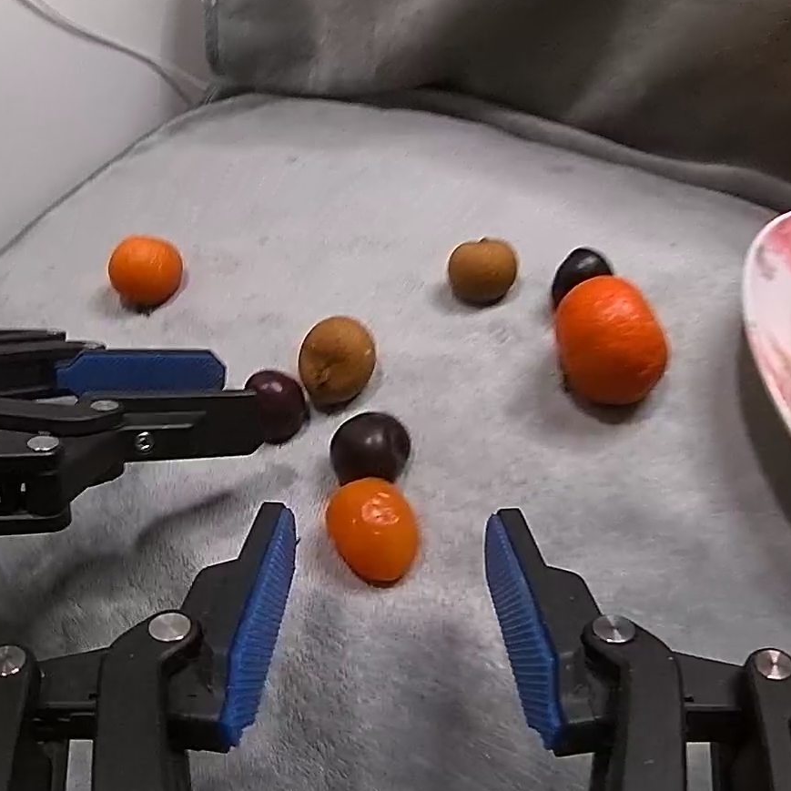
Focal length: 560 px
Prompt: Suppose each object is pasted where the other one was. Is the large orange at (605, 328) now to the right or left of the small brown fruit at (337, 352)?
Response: Left.

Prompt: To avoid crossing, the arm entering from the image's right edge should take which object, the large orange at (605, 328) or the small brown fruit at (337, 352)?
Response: The large orange.

